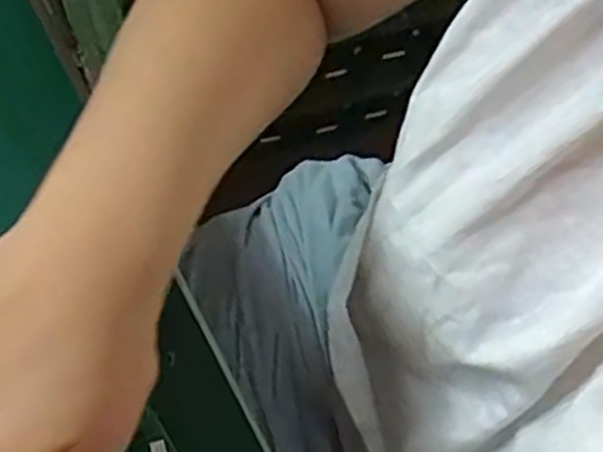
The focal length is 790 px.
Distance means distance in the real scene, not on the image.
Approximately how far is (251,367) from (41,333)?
297 mm

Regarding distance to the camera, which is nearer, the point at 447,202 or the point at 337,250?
the point at 447,202

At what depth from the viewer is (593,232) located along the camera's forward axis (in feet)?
0.881

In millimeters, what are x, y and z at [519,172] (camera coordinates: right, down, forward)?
(71, -18, 271)

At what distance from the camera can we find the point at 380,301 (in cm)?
35.4

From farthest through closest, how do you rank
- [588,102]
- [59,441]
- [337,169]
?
[337,169]
[588,102]
[59,441]

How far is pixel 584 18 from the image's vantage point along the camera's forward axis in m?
0.254

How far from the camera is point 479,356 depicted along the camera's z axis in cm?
29.8

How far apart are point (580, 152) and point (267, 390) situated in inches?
12.04

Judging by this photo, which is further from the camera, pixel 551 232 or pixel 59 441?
pixel 551 232

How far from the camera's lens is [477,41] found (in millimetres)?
298

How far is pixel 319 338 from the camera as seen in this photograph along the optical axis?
1.730 ft

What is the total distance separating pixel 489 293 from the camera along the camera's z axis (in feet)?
0.954

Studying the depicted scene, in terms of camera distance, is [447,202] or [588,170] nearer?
[588,170]

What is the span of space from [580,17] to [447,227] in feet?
0.270

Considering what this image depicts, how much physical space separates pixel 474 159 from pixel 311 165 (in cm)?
33.5

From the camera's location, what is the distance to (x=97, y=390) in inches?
8.92

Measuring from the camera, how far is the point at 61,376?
8.79 inches

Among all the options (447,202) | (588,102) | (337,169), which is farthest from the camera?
(337,169)

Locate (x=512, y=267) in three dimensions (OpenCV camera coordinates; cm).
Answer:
(7.1, 1.4, 28.4)

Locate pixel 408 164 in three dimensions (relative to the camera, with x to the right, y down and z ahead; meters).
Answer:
(0.040, -0.024, 0.309)

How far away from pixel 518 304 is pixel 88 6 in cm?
87.7

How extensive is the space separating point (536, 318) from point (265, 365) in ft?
0.859
